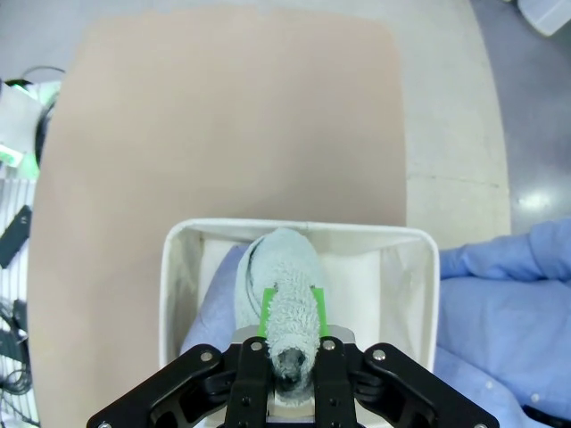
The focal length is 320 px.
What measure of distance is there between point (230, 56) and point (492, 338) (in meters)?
0.59

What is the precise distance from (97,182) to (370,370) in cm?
47.1

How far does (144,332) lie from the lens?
1.354 ft

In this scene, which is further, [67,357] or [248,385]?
[67,357]

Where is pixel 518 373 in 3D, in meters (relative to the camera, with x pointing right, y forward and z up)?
(0.299, 0.307, -0.195)

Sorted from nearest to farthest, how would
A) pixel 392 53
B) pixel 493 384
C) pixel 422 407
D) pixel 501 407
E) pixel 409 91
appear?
pixel 422 407 < pixel 501 407 < pixel 493 384 < pixel 392 53 < pixel 409 91

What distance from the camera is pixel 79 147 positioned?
0.43 m

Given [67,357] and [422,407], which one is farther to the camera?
[67,357]

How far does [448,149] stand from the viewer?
1424 mm

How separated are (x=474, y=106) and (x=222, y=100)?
1578 mm

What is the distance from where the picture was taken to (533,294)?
369mm

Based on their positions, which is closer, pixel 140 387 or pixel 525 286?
pixel 140 387

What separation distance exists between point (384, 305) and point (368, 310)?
2.6cm

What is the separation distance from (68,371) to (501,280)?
2.422 feet

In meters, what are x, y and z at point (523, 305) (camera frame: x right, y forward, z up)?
(0.339, 0.365, -0.120)

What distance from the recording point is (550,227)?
39.4cm

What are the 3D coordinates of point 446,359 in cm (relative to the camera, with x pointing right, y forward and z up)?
(25.5, 44.0, -22.0)

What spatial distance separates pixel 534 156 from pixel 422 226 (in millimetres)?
986

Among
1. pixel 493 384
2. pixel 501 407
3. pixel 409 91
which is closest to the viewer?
pixel 501 407

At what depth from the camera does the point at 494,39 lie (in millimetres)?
1586

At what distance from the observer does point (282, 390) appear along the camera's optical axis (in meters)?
0.10

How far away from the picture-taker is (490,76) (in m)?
1.53

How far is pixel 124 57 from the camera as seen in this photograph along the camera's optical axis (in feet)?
1.50
